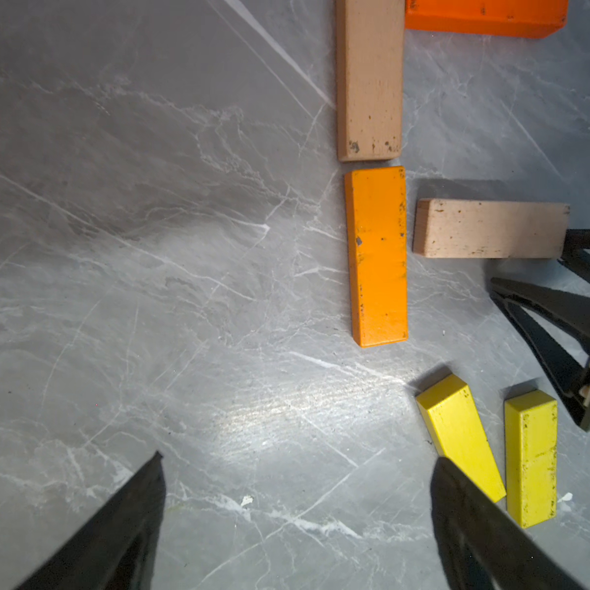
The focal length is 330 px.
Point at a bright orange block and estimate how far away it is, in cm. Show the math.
Pixel: (375, 189)
Edge pixels: (374, 169), (383, 343)
Size in the image = √((383 - 374)² + (343 - 169)²) = 174 px
True size ≈ 8.5 cm
Depth = focal length × true size / size in the image = 330 × 8.5 / 174 = 16.1 cm
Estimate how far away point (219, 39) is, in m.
0.15
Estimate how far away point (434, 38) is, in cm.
17.0
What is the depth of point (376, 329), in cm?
17.9
